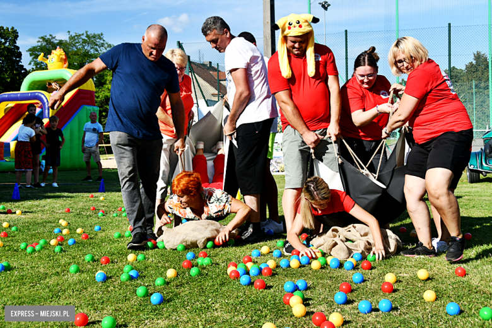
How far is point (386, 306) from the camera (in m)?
2.580
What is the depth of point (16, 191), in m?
7.965
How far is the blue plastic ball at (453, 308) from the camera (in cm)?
249.8
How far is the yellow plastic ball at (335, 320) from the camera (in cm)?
241.0
